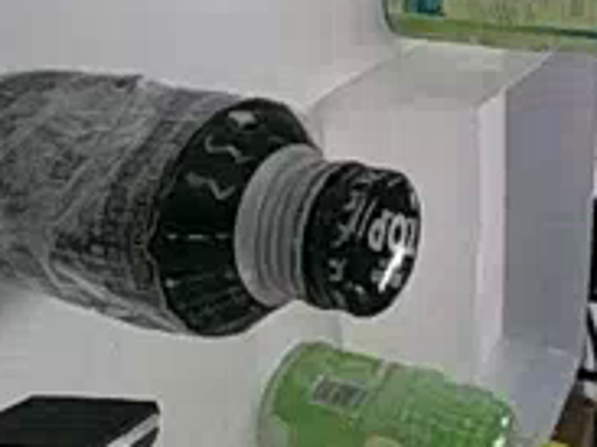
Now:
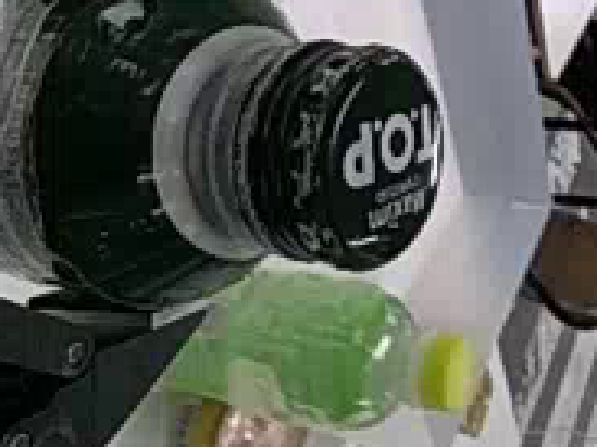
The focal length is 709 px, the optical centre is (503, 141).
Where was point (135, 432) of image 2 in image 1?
out of view
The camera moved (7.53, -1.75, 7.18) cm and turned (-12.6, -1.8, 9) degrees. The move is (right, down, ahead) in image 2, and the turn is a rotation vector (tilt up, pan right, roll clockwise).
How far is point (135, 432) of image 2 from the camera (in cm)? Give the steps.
In image 1: out of view, so can't triangulate
Depth ≈ 31.9 cm
